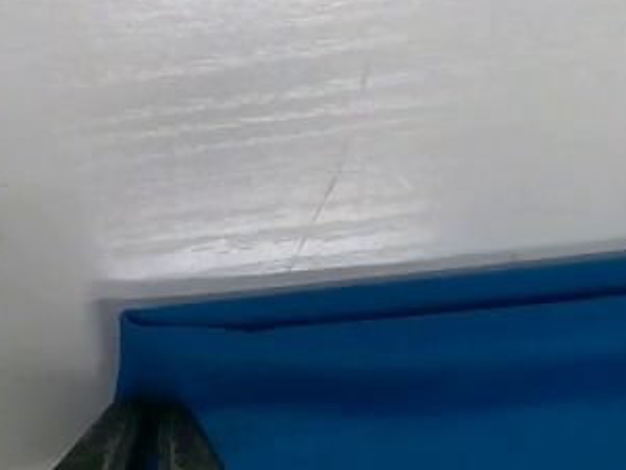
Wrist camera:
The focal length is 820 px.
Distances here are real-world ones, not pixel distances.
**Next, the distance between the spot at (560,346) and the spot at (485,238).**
about 30 millimeters

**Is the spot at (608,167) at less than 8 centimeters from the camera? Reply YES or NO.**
NO

